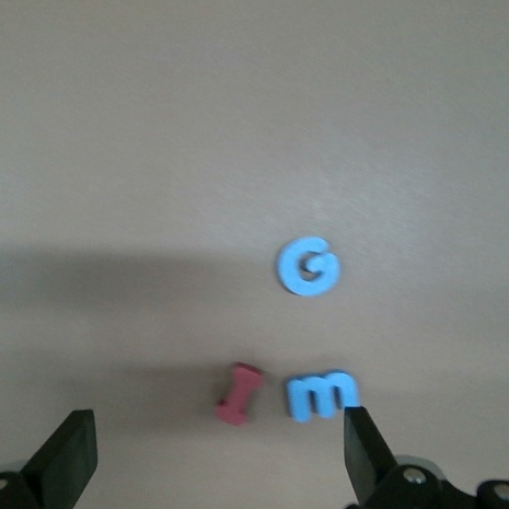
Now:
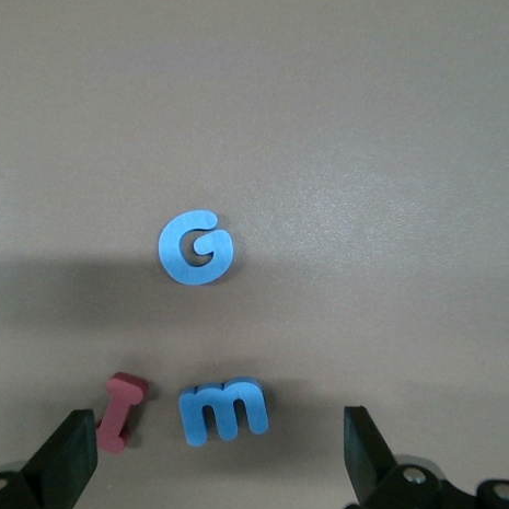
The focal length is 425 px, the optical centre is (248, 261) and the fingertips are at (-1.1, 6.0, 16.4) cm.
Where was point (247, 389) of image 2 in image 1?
[343, 379]
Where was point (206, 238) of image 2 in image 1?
[317, 259]
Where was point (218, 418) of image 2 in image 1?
[319, 401]
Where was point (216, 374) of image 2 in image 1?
[319, 366]
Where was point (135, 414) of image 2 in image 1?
[252, 395]
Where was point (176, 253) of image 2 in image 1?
[293, 270]
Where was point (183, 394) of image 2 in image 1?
[291, 381]
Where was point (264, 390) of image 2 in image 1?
[356, 380]
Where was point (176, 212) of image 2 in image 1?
[293, 238]
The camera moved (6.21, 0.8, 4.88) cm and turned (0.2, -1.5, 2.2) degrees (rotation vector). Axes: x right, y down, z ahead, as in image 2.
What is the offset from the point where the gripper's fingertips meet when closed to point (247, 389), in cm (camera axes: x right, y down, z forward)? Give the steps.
Match in image 1: (343, 379)
Lens distortion: small
With the camera's turn undone = (343, 379) rotated by (-0.2, 1.5, -2.2) degrees = (359, 377)
Shift in x = 359 − 247 = 112 px
Pixels from centre = 359 − 248 = 111 px
Depth = (focal length × move right − pixels from centre × move ahead) ÷ shift = (425 × 6.21 − 111 × 4.88) ÷ 112 = (2639.25 − 541.68) ÷ 112 = 2097.57 ÷ 112 = 18.7 cm
Right of the camera = (x − centre x) × depth ÷ focal length = (247 − 248) × 18.7 ÷ 425 = 0.0 cm
Down from the camera = (y − centre y) × depth ÷ focal length = (389 − 261) × 18.7 ÷ 425 = 5.6 cm
From the fingertips = (right, down, depth) − fingertips = (0.0, 5.6, 18.7) − (-1.1, 6.0, 16.4) = (1.1, -0.4, 2.3) cm
Would closing now pinch that exact spot? no
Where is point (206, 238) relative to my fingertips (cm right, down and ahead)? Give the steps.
Match in image 1: (317, 259)
Lens distortion: small
With the camera's turn undone = (317, 259) rotated by (-0.2, 1.5, -2.2) degrees = (328, 258)
Shift in x = 328 − 206 = 122 px
Pixels from centre = 328 − 248 = 80 px
Depth = (focal length × move right − pixels from centre × move ahead) ÷ shift = (425 × 6.21 − 80 × 4.88) ÷ 122 = (2639.25 − 390.4) ÷ 122 = 2248.85 ÷ 122 = 18.4 cm
Right of the camera = (x − centre x) × depth ÷ focal length = (206 − 248) × 18.4 ÷ 425 = -1.8 cm
Down from the camera = (y − centre y) × depth ÷ focal length = (238 − 261) × 18.4 ÷ 425 = -1.0 cm
From the fingertips = (right, down, depth) − fingertips = (-1.8, -1.0, 18.4) − (-1.1, 6.0, 16.4) = (-0.7, -7.0, 2.0) cm
Would closing now pinch that exact spot? no
